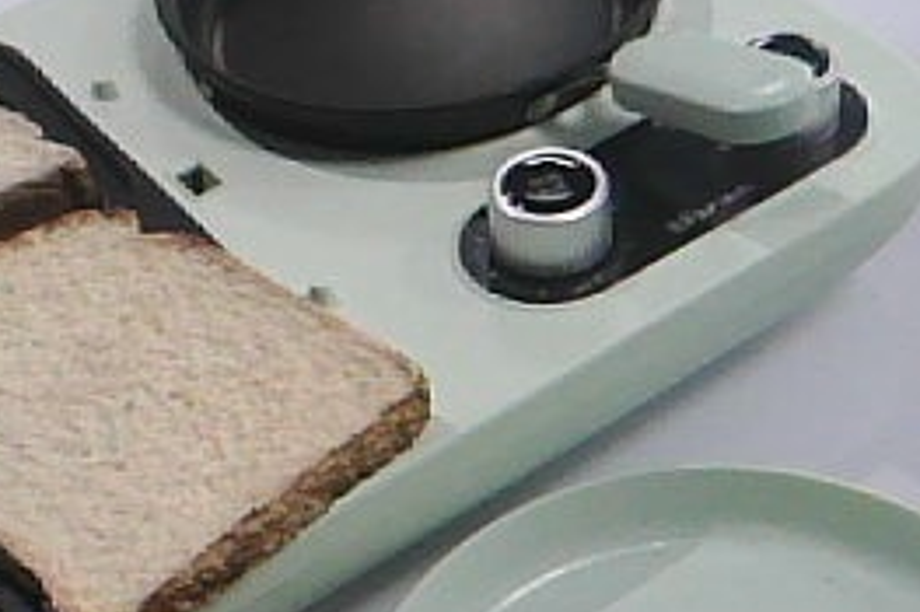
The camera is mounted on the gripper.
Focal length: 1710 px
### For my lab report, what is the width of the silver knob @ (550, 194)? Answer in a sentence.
I'd say 0.032 meters.

